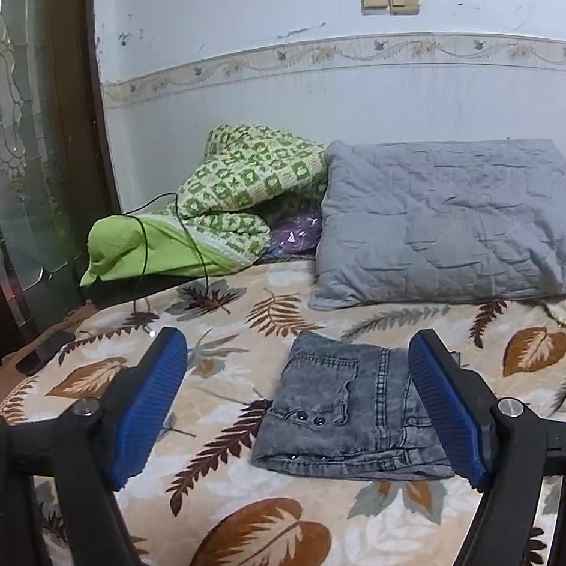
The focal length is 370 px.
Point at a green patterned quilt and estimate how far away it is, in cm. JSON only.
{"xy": [252, 194], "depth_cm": 85.1}
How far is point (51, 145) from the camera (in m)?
1.009
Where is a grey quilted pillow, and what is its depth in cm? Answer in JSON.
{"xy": [462, 224], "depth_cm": 66.8}
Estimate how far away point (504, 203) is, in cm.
65.7
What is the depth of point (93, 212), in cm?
122.7
